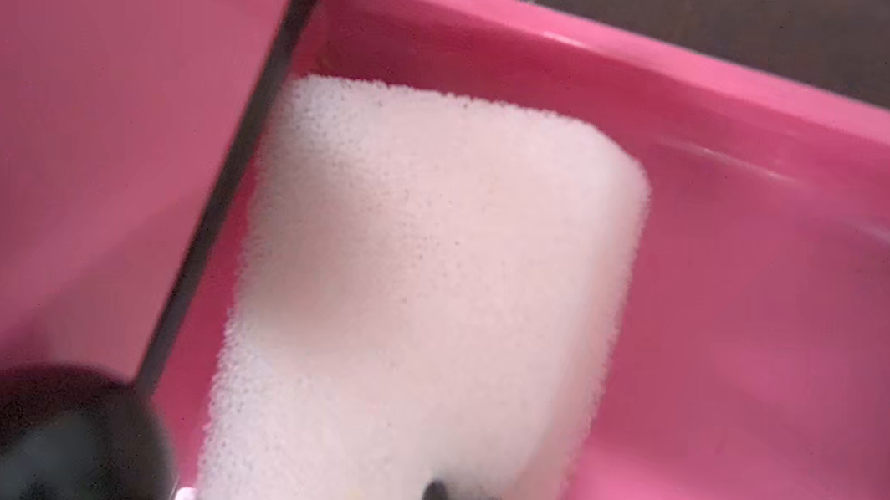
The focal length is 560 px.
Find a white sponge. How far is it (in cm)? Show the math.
Location: (448, 216)
Endpoints: (220, 368), (578, 442)
Apparent size = √((578 - 220)² + (442 - 368)²) = 366 px
True size ≈ 6.5 cm
Depth = focal length · true size / apparent size = 560 · 6.5 / 366 = 9.9 cm
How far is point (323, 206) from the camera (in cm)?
10.3
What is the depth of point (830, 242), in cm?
12.2
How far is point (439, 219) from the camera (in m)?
0.10
